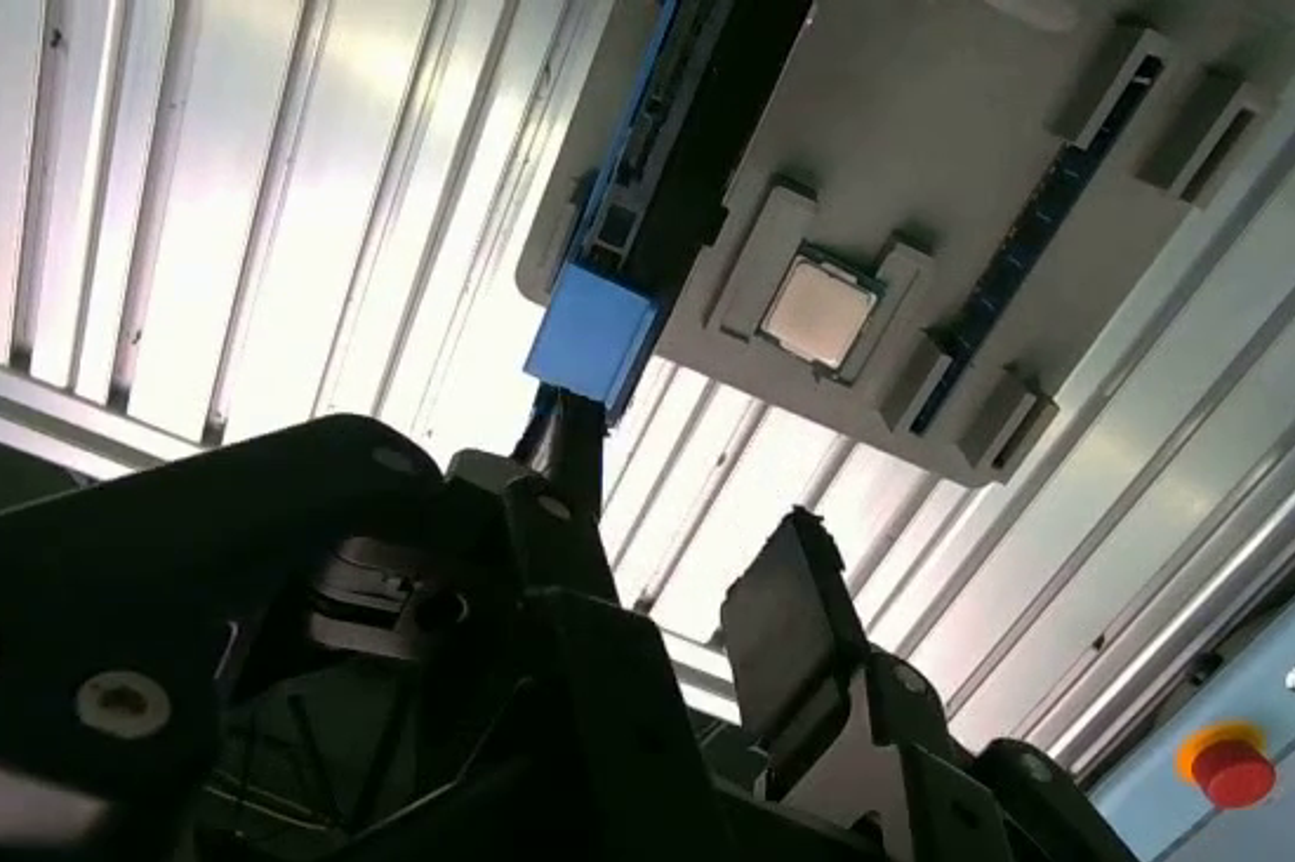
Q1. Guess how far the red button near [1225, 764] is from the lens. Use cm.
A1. 39

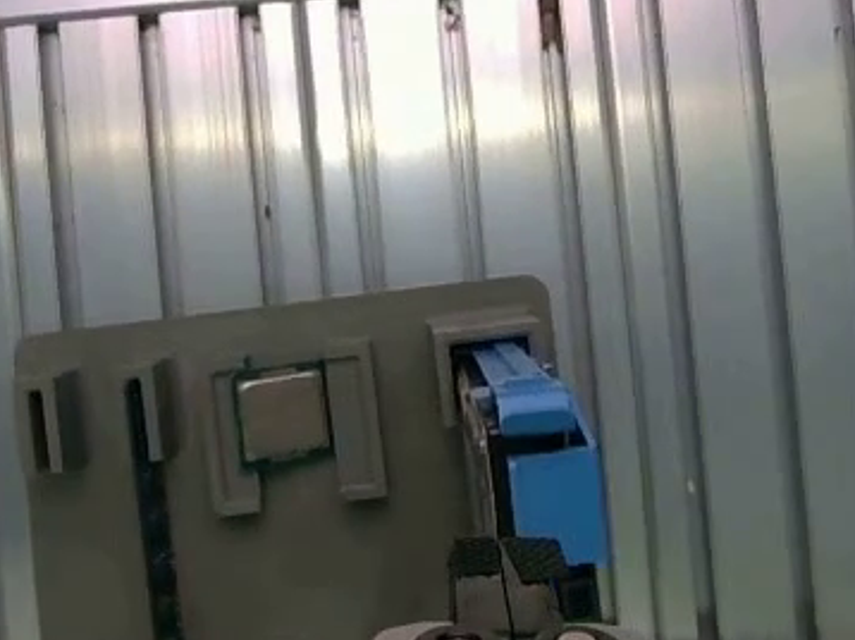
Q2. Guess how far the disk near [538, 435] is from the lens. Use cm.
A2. 22

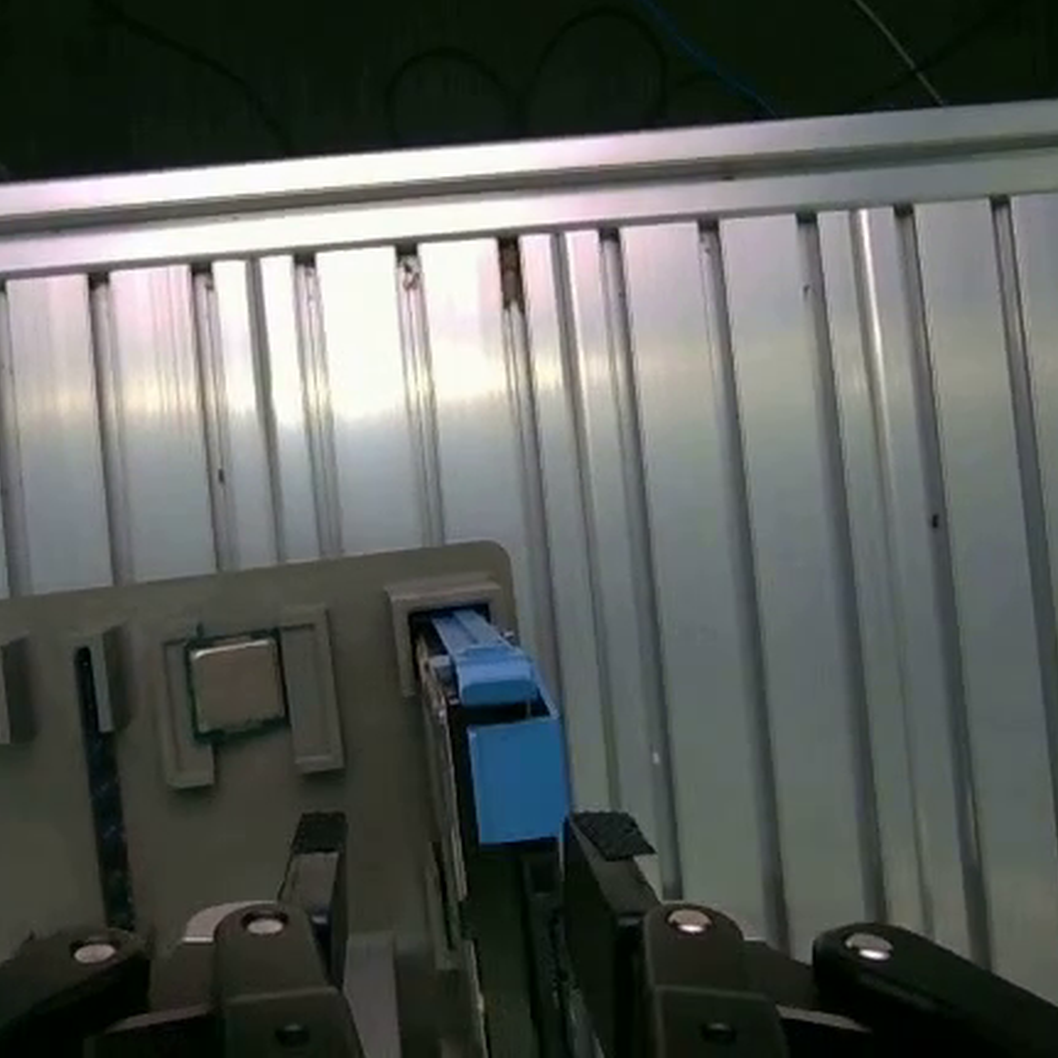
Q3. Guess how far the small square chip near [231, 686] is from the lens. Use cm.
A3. 36

